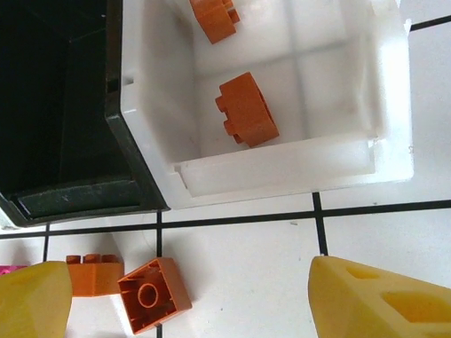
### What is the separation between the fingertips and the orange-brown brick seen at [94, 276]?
roughly 0.133 meters

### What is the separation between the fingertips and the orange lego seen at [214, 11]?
roughly 0.180 meters

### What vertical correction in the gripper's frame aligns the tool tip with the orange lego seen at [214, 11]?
up 0.051 meters

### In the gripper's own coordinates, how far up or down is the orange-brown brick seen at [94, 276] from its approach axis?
down 0.088 meters

